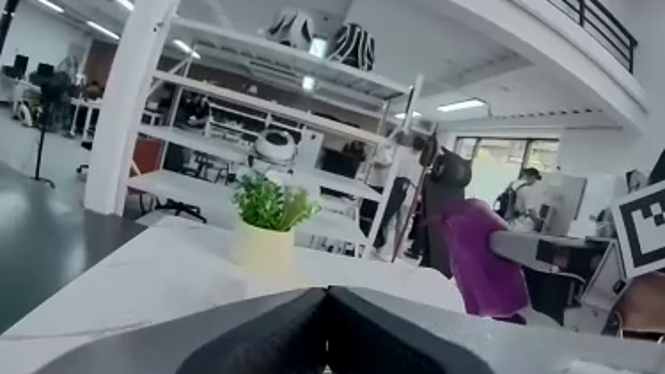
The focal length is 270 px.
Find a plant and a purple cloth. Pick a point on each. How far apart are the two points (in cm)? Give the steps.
Plant: at (272, 206), depth ≈ 46.4 cm
Purple cloth: at (493, 286), depth ≈ 23.0 cm
Offset across the image ≈ 27.0 cm
Depth offset = 46.4 - 23.0 = 23.4 cm
Total distance = √(offset across the image² + depth offset²) = √(27.0² + 23.4²) = 35.7 cm
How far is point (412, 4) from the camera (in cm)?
233.6
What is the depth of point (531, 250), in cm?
20.4
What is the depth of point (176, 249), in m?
0.431
